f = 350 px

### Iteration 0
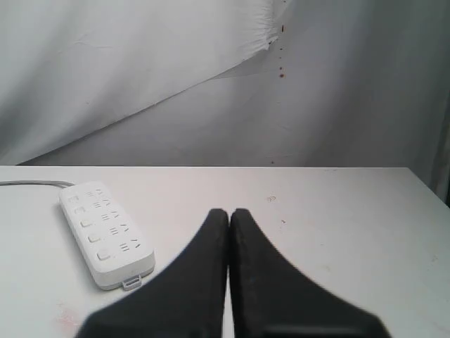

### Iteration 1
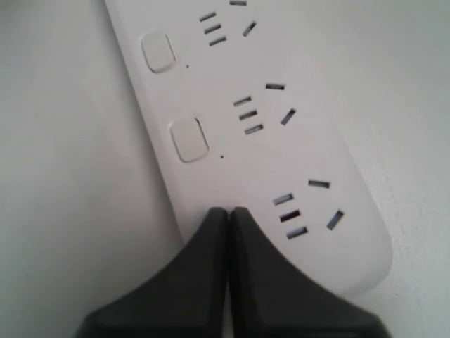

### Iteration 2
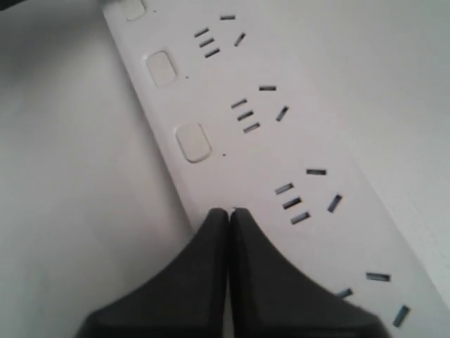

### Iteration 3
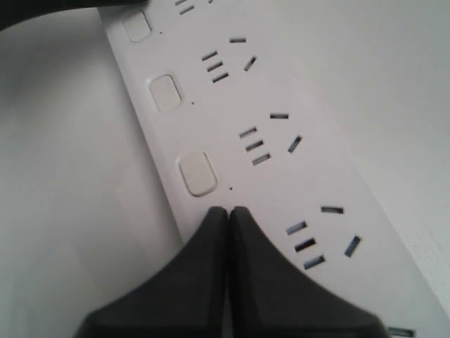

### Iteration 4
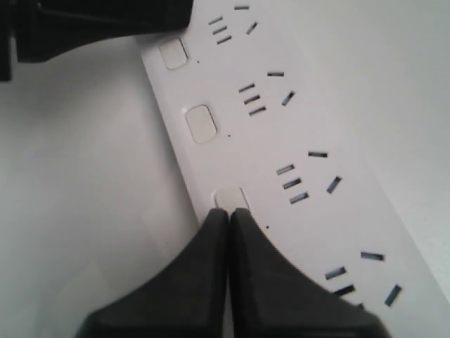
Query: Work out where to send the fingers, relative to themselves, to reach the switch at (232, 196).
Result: Right by 0.002 meters, up by 0.007 meters and forward by 0.027 meters
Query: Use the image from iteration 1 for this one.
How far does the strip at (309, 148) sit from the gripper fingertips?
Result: 0.049 meters
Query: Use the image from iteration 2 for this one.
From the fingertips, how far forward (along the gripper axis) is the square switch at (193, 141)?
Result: 0.045 meters
